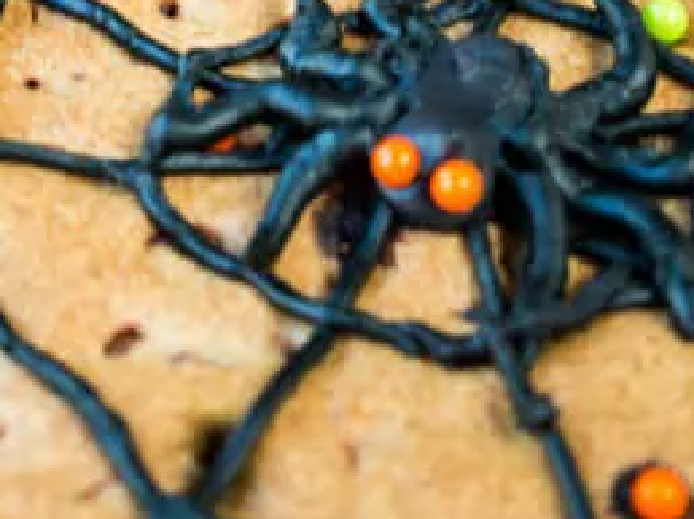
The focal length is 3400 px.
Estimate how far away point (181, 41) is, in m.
0.50
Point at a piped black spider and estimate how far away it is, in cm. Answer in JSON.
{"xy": [482, 125], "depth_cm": 47.2}
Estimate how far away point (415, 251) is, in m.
0.47
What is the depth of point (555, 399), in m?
0.45
